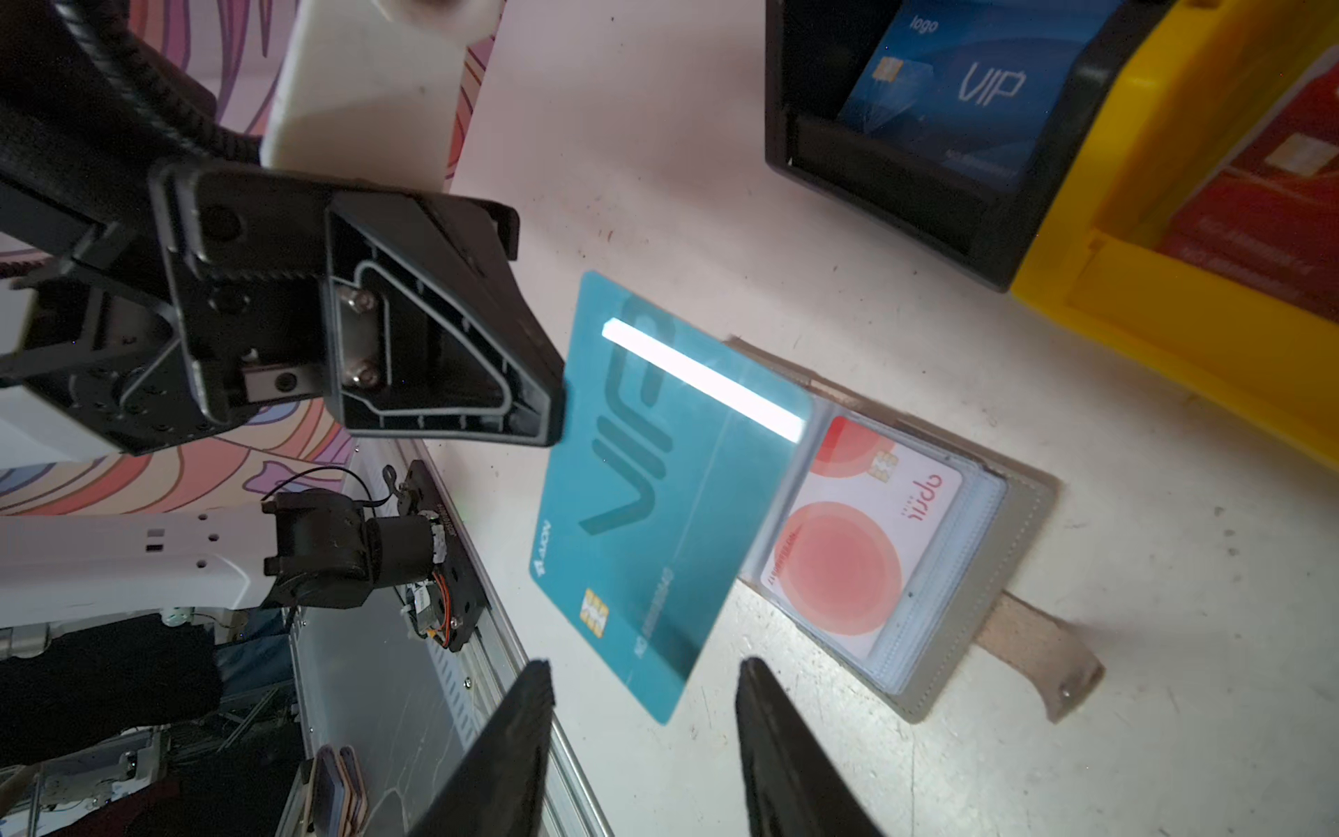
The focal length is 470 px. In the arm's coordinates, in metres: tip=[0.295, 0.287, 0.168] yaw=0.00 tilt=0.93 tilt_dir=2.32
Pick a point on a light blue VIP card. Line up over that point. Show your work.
Light blue VIP card: at (685, 425)
Where the gripper would land: (673, 669)
Error right in the image ≈ 0.016 m
Error up in the image ≈ 0.048 m
Image right, in the arm's axes = (cos(yaw), sin(yaw)) = (cos(0.00), sin(0.00)) = (1.000, 0.000)
Image up, in the arm's axes = (-sin(yaw), cos(yaw)) = (0.000, 1.000)
Move = error right · image right + error up · image up = 0.016 · (1.000, 0.000) + 0.048 · (0.000, 1.000) = (0.016, 0.048) m
Goal = tip + move = (0.295, 0.287) + (0.016, 0.048) = (0.311, 0.335) m
Length of the move = √(0.016² + 0.048²) = 0.051 m
Lined up before the move (within 0.02 m)? 0.051 ≥ 0.02, so no
